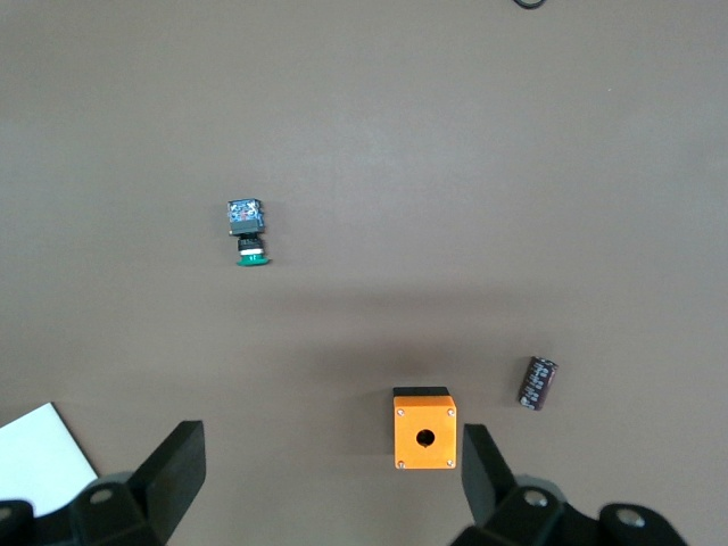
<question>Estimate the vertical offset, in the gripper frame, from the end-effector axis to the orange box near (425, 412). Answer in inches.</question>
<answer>Down by 6 inches.</answer>
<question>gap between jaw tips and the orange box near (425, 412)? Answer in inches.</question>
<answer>15 inches.</answer>
